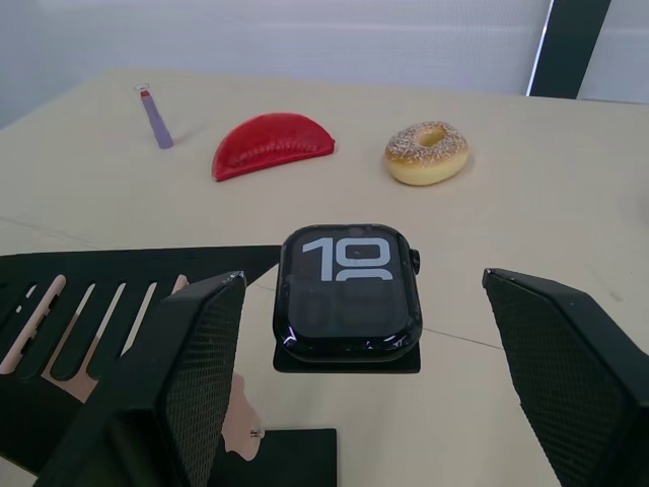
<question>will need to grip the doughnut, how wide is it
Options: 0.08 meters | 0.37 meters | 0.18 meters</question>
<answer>0.08 meters</answer>
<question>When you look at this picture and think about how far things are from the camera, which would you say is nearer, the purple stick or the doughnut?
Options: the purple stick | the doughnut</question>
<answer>the doughnut</answer>
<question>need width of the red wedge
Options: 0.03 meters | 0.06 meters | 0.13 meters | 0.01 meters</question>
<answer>0.06 meters</answer>
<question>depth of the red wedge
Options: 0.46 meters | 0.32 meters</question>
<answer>0.46 meters</answer>
